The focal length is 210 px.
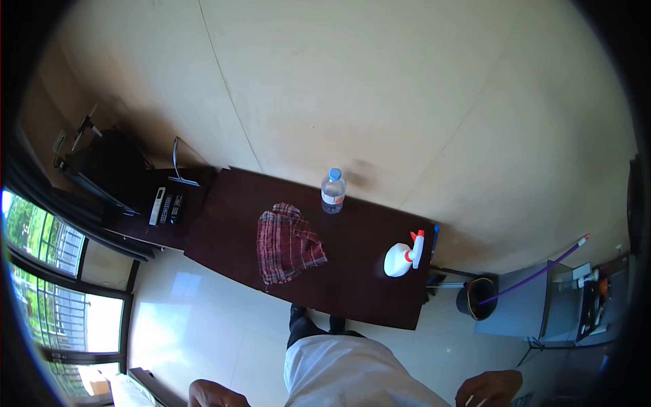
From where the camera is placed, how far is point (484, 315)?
105.6 cm

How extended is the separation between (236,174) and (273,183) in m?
0.174

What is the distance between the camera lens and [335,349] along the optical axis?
0.409 metres

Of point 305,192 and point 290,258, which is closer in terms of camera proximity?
point 290,258

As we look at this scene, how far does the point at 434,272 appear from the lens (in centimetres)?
133.1

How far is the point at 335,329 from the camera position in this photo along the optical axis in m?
1.163

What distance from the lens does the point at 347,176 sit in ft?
2.114

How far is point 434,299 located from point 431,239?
878 mm

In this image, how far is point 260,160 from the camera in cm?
70.4

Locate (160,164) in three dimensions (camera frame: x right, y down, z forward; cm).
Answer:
(-92.4, -24.3, 88.5)

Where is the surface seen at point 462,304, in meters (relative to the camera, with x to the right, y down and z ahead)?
(1.028, 0.724, 1.187)

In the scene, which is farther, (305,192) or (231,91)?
(305,192)

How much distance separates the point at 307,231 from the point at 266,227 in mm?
146

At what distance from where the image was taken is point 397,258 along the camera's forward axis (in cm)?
54.5

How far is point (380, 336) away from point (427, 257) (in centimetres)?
77.7

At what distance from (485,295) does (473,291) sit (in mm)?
116

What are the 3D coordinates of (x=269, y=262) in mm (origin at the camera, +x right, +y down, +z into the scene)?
(-184, 181, 657)

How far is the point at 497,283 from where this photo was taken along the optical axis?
3.466 ft

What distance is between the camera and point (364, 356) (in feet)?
1.131

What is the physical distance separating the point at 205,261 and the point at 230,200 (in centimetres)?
26.0

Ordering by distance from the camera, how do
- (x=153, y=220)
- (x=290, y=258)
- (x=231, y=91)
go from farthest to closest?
(x=153, y=220)
(x=290, y=258)
(x=231, y=91)

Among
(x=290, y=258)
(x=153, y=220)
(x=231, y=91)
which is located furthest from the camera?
(x=153, y=220)
